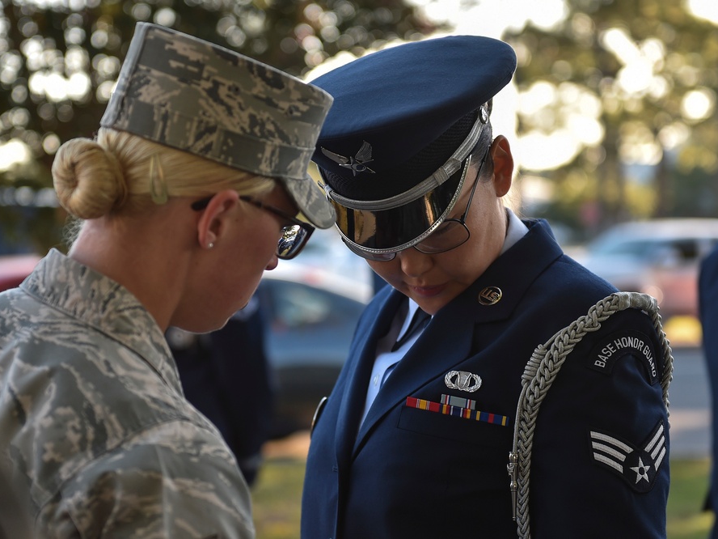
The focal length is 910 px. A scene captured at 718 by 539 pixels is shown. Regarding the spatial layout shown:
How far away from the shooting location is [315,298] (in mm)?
7639

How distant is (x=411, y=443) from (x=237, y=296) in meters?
0.55

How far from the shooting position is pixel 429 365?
80.0 inches

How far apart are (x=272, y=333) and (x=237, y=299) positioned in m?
5.97

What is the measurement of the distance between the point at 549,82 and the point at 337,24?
55.3ft

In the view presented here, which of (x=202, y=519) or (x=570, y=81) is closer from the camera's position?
(x=202, y=519)

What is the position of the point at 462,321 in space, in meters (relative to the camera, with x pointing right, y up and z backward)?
(0.23, -0.12, -2.05)

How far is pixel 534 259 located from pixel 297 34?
207cm

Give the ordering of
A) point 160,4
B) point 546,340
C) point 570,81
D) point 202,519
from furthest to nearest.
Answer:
point 570,81 > point 160,4 > point 546,340 > point 202,519

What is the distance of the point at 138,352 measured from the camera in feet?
4.62

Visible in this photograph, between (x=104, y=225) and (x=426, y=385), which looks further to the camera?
(x=426, y=385)

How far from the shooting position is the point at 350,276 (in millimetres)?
21052

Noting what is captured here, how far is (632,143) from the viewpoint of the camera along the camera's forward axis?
24.9m

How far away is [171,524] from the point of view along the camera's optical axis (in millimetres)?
1246

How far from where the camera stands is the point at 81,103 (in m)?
3.67

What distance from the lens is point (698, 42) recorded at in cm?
1952

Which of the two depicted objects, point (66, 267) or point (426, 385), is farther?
point (426, 385)

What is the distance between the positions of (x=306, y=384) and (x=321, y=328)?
0.48 meters

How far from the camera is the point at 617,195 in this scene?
3268cm

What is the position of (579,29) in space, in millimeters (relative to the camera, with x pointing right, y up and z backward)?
(4749, 5167, -19634)

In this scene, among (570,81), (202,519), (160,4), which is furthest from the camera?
(570,81)

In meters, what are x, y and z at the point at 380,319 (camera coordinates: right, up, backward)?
(0.05, -0.13, -2.34)

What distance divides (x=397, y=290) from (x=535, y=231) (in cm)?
43
